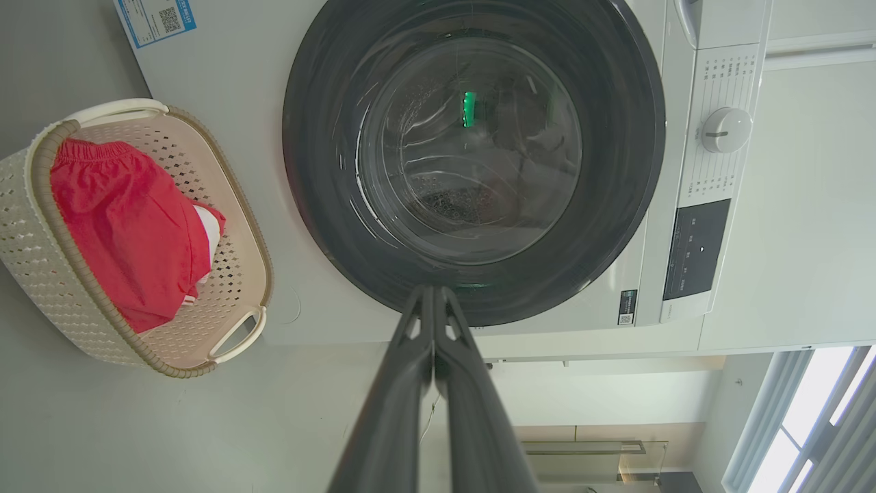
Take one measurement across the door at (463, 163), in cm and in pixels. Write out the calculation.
True span ≈ 45.0 cm
Edge pixels: (285, 163), (660, 163)
Apparent span = 660 - 285 = 375 px
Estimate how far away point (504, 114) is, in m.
0.453
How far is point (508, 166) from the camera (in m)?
0.479
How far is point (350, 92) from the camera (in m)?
0.406
